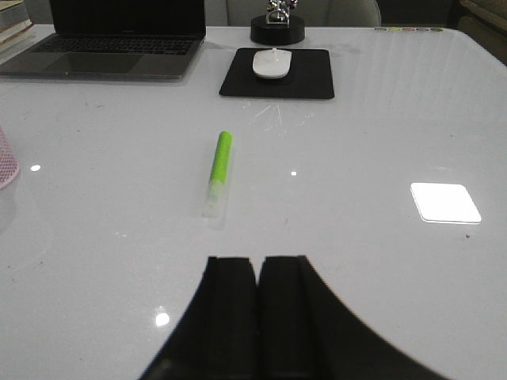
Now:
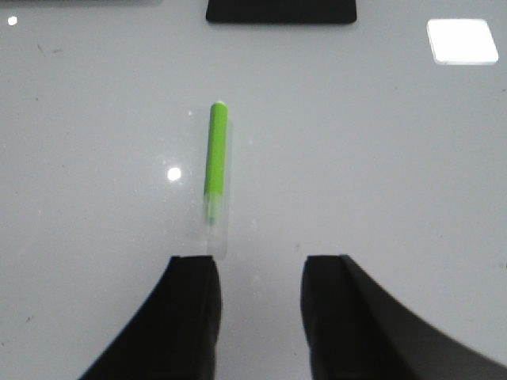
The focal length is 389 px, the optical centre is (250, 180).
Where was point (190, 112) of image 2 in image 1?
[202, 142]
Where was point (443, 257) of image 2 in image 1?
[411, 232]
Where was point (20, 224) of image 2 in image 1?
[49, 202]
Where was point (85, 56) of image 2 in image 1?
[121, 109]
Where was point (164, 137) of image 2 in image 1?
[179, 154]
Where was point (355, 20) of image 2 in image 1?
[333, 97]
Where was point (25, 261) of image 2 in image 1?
[48, 225]
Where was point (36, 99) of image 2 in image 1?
[78, 130]
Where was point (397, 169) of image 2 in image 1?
[369, 179]
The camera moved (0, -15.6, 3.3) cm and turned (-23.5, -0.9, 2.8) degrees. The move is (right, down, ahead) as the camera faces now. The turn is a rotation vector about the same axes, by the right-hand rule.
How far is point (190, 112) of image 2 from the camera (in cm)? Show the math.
Match in image 1: (202, 142)
Lens distortion: small
Without the rotation = (202, 142) rotated by (23.5, 0.9, -2.8) degrees = (196, -33)
Parallax in y = -33 − 112 = -145 px
Pixels from centre = -33 − 180 = -213 px
Depth = (focal length × move down − pixels from centre × move ahead) / parallax = (389 × (-15.6) − (-213) × 3.3) / (-145) = (-6068.4 − (-702.9)) / (-145) = -5365.5 / (-145) = 37.0 cm
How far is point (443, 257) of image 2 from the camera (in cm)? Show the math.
Match in image 1: (411, 232)
Lens distortion: small
Without the rotation = (411, 232) rotated by (23.5, 0.9, -2.8) degrees = (422, 60)
Parallax in y = 60 − 257 = -197 px
Pixels from centre = 60 − 180 = -120 px
Depth = (focal length × move down − pixels from centre × move ahead) / parallax = (389 × (-15.6) − (-120) × 3.3) / (-197) = (-6068.4 − (-396)) / (-197) = -5672.4 / (-197) = 28.8 cm
